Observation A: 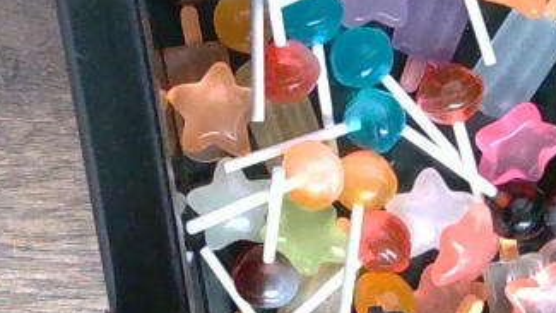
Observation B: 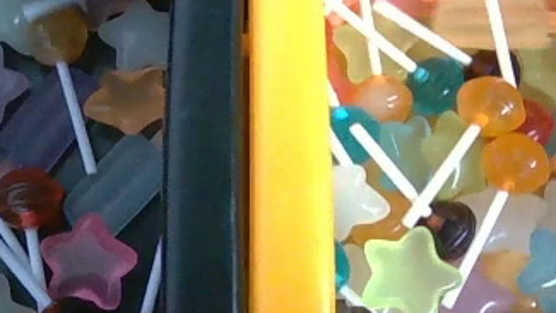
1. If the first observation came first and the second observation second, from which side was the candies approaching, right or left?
Left
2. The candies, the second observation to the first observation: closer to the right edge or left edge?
Left edge
